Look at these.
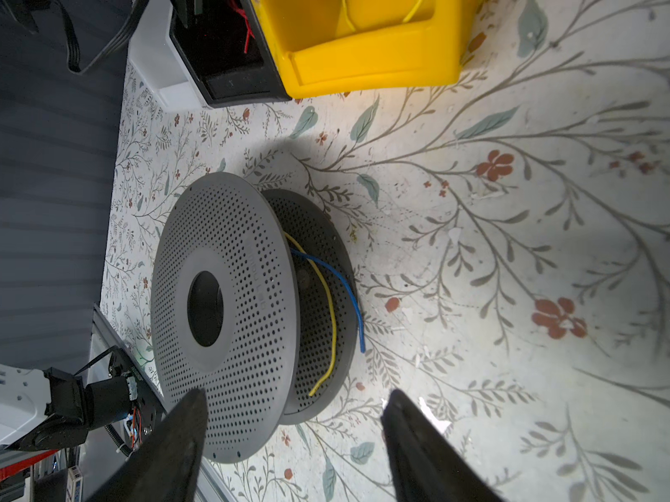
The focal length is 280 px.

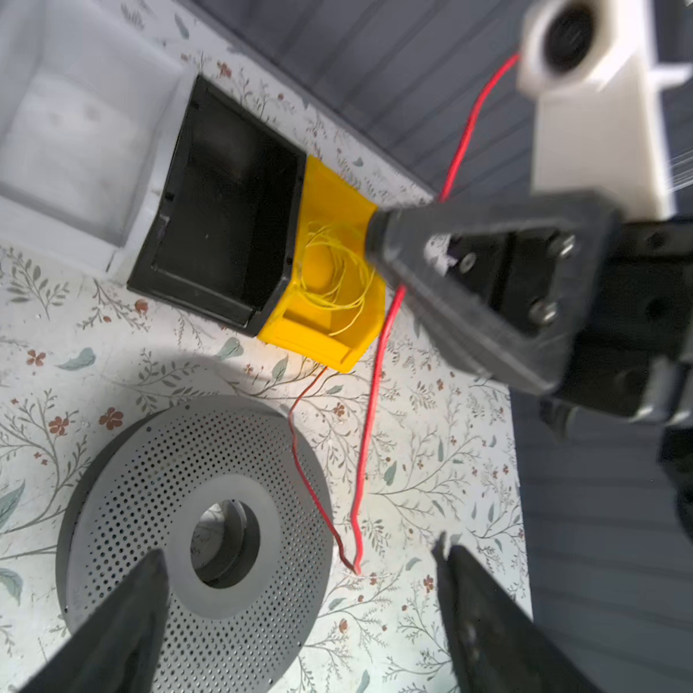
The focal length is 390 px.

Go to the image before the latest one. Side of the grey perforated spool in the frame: left.
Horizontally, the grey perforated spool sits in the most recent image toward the left.
